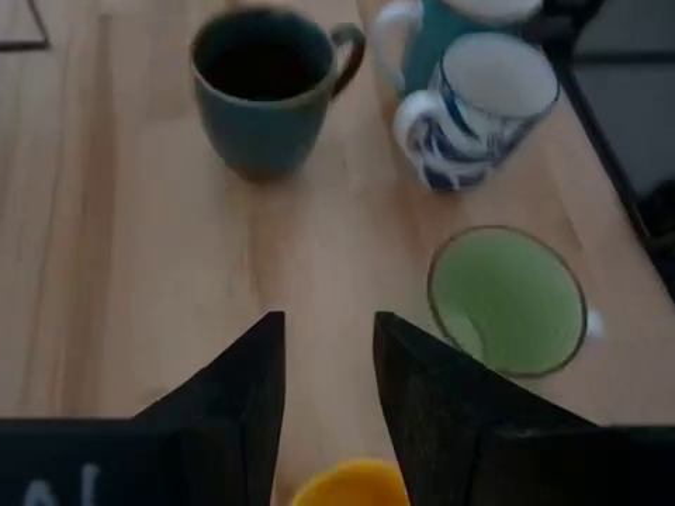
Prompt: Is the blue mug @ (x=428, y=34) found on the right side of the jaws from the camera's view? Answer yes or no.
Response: Yes.

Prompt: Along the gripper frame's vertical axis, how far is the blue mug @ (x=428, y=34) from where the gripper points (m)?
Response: 0.100 up

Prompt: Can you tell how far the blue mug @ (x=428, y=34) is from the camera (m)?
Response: 0.362

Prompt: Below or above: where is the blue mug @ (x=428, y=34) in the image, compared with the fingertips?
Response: Above.

